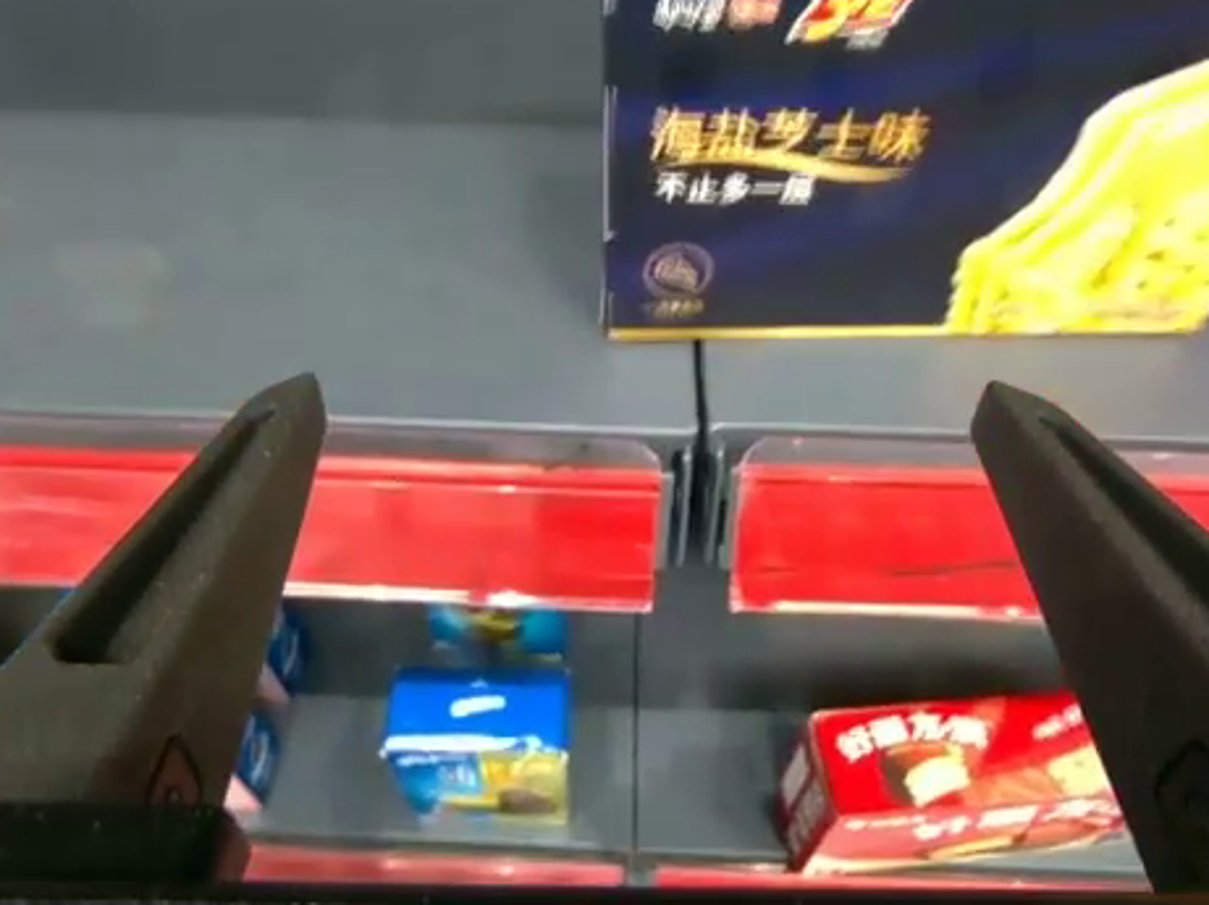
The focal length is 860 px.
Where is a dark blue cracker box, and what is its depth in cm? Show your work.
Location: (478, 722)
Endpoints: (384, 740), (567, 745)
Size in the image = sqrt((567 - 384)^2 + (745 - 740)^2) = 183 px
Actual size ≈ 9.4 cm
Depth = focal length * actual size / size in the image = 860 * 9.4 / 183 = 44.2 cm
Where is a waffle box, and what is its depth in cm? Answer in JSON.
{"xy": [940, 145], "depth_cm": 18.7}
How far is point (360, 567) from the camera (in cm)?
22.1
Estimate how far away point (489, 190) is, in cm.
27.2
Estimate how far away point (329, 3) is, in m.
0.343
